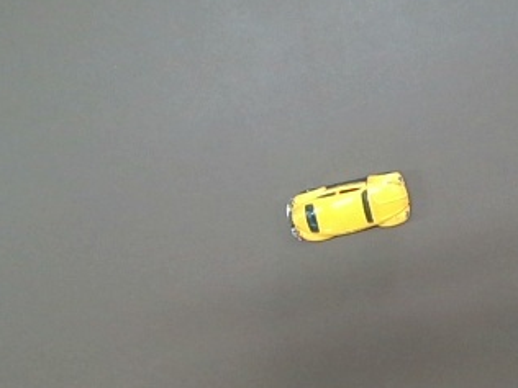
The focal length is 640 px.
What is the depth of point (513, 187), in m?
0.58
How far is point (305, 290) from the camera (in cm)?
59.6
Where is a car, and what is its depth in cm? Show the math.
Location: (349, 208)
Opposite edges: (290, 219), (409, 196)
Span in the image = sqrt((409 - 290)^2 + (219 - 196)^2) = 121 px
Actual span ≈ 10.6 cm
Distance from the camera = focal length * actual span / span in the image = 640 * 10.6 / 121 = 56.1 cm
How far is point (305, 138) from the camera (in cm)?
57.8
